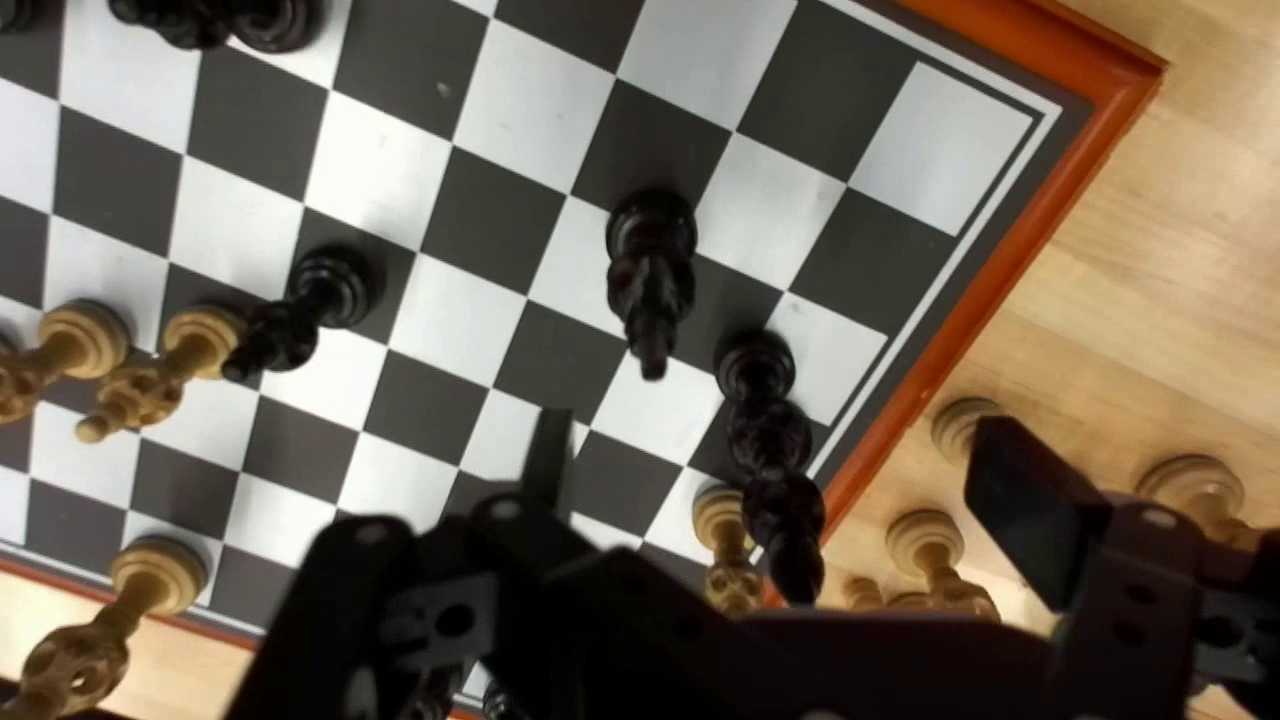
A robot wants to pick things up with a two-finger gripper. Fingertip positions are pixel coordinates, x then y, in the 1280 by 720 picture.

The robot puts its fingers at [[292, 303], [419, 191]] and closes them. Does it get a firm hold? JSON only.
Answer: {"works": false, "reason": "finger_hits_object"}

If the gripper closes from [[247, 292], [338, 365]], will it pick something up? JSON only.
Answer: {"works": true}

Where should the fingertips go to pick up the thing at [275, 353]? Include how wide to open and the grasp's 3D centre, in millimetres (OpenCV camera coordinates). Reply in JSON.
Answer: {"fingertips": [[250, 277], [345, 367]], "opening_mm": 37, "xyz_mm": [-104, -11, 222]}

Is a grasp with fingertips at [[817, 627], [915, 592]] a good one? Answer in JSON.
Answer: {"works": false, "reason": "misses"}

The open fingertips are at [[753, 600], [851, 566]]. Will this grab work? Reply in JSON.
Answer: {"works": false, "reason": "misses"}

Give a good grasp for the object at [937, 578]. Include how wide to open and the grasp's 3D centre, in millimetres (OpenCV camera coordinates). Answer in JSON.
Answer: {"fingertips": [[928, 497], [936, 616]], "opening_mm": 61, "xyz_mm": [115, 79, 291]}

